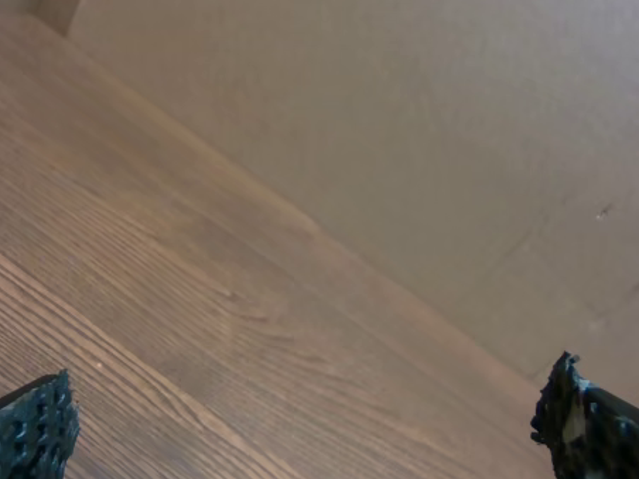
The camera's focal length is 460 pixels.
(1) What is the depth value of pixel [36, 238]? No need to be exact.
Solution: approximately 32 centimetres
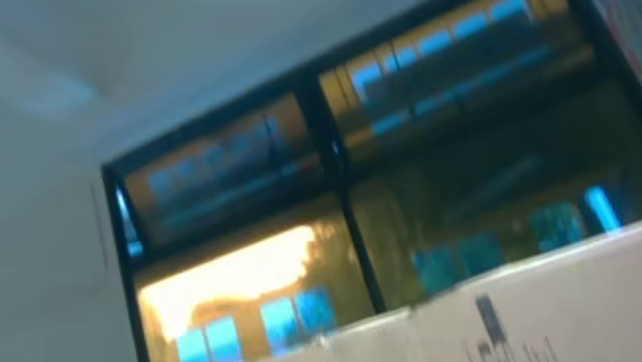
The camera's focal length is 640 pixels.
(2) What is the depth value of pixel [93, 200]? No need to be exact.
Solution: approximately 364 centimetres
